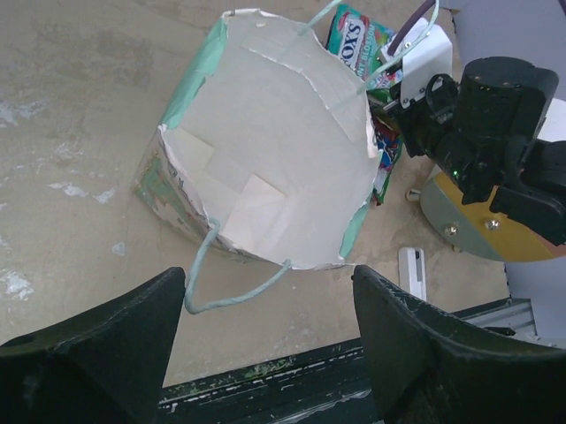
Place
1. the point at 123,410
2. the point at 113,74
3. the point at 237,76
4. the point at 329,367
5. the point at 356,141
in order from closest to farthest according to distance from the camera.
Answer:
the point at 123,410 < the point at 356,141 < the point at 237,76 < the point at 113,74 < the point at 329,367

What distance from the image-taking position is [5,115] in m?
0.407

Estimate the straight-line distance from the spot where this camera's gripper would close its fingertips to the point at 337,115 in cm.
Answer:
23.0

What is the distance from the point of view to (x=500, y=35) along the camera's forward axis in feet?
2.601

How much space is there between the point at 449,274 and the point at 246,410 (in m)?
0.464

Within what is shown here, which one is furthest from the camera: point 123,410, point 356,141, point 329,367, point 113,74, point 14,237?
point 329,367

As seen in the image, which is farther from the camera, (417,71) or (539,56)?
(539,56)

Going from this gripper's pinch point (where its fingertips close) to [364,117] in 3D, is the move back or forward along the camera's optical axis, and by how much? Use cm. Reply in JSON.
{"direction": "forward", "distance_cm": 16.2}

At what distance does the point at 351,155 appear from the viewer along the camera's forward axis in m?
0.336

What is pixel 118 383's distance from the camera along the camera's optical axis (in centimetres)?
8.6

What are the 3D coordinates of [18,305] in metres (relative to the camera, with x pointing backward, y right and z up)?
(-0.380, -0.301, -0.101)

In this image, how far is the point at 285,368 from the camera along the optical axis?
19.72 inches

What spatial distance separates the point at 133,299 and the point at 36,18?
520 millimetres

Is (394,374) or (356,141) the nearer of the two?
(394,374)

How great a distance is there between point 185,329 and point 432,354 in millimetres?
433

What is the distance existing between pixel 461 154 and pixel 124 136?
0.413m

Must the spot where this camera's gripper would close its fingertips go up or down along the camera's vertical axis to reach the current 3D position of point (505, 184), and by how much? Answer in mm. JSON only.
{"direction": "up", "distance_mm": 52}

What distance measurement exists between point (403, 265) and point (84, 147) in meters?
0.533

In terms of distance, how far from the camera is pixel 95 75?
1.507ft

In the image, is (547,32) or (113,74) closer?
(113,74)

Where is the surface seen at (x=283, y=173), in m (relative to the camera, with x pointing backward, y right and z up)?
(-0.547, -0.006, 0.066)

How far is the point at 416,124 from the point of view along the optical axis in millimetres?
399

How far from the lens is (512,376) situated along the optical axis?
0.048m

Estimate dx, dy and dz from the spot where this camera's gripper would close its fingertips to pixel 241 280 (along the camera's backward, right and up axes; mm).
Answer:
(-349, -58, -70)

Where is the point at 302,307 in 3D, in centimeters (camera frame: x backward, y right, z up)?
(-53.1, 2.3, -14.3)

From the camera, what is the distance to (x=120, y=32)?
0.484m

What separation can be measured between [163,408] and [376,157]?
391 mm
